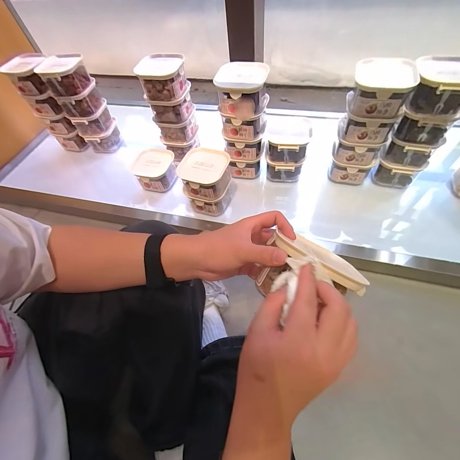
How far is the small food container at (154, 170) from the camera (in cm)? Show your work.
Opposite edges: (131, 170), (176, 170)
Physical size ≈ 13.4 cm
Size in the image = 176 - 131 = 45 px
Focal length ≈ 250 px
Depth = focal length * physical size / size in the image = 250 * 13.4 / 45 = 74.4 cm
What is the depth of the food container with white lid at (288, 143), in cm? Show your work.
Opposite edges: (288, 116), (288, 164)
Physical size ≈ 12.5 cm
Size in the image = 164 - 116 = 48 px
Depth = focal length * physical size / size in the image = 250 * 12.5 / 48 = 65.1 cm
